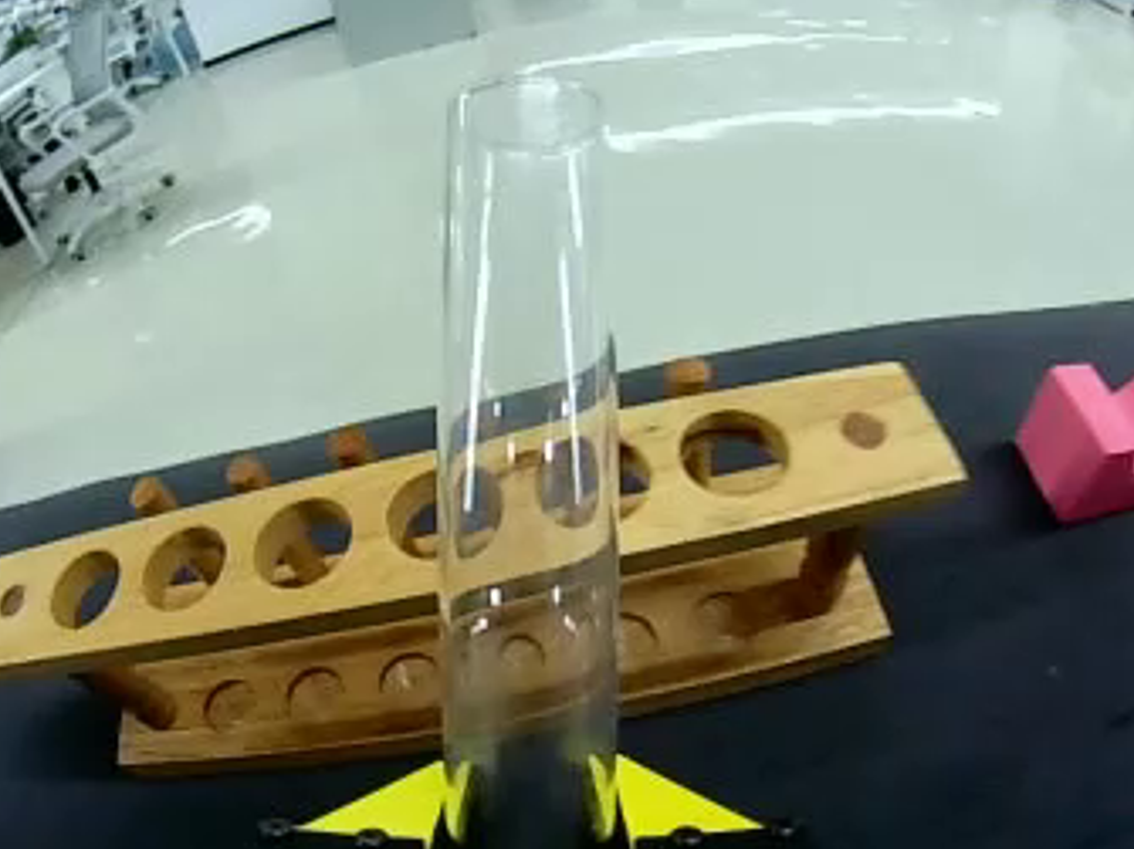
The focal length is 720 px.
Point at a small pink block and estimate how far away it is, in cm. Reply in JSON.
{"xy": [1105, 448], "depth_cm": 17.8}
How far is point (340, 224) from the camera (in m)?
1.963
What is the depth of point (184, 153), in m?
2.698
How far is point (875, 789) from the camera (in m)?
0.167
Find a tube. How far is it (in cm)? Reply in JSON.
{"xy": [533, 380], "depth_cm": 9.6}
